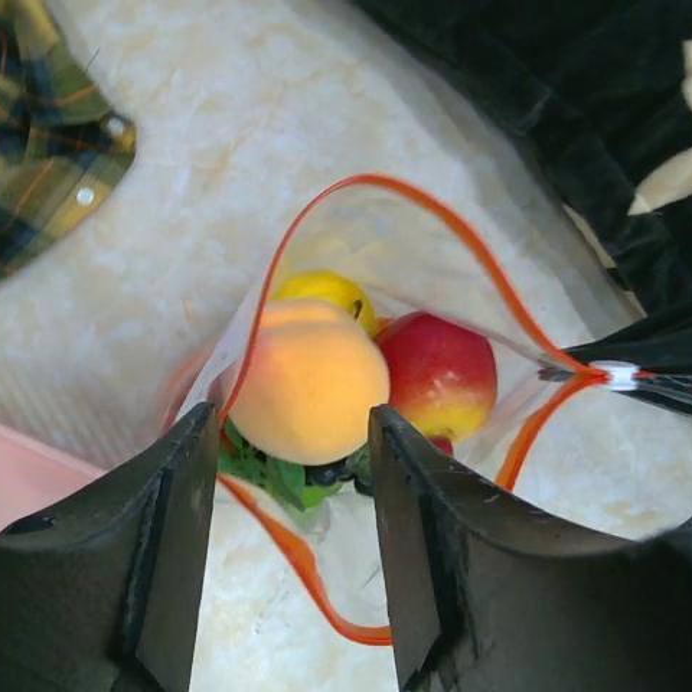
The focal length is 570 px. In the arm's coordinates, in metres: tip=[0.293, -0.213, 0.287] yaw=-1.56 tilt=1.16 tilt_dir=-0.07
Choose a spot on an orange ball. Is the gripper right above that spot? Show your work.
Orange ball: pixel (312, 378)
Where the gripper would land: (231, 476)
Error right in the picture ≈ 0.021 m
Error up in the picture ≈ 0.031 m
Picture right, in the arm's axes = (cos(yaw), sin(yaw)) = (cos(-1.56), sin(-1.56)) = (0.011, -1.000)
Picture up, in the arm's axes = (-sin(yaw), cos(yaw)) = (1.000, 0.011)
Move = error right × picture right + error up × picture up = 0.021 × (0.011, -1.000) + 0.031 × (1.000, 0.011) = (0.031, -0.021) m
Target = tip + move = (0.293, -0.213) + (0.031, -0.021) = (0.324, -0.234) m
Length of the move = √(0.031² + (-0.021)²) = 0.037 m
Lined up (within 0.02 m)? 0.037 ≥ 0.02, so no
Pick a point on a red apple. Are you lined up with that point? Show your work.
Red apple: pixel (438, 375)
Where the gripper would land: (231, 476)
Error right in the picture ≈ 0.091 m
Error up in the picture ≈ 0.042 m
Picture right, in the arm's axes = (cos(yaw), sin(yaw)) = (cos(-1.56), sin(-1.56)) = (0.011, -1.000)
Picture up, in the arm's axes = (-sin(yaw), cos(yaw)) = (1.000, 0.011)
Move = error right × picture right + error up × picture up = 0.091 × (0.011, -1.000) + 0.042 × (1.000, 0.011) = (0.043, -0.091) m
Target = tip + move = (0.293, -0.213) + (0.043, -0.091) = (0.336, -0.304) m
Length of the move = √(0.043² + (-0.091)²) = 0.101 m
Lined up (within 0.02 m)? 0.101 ≥ 0.02, so no
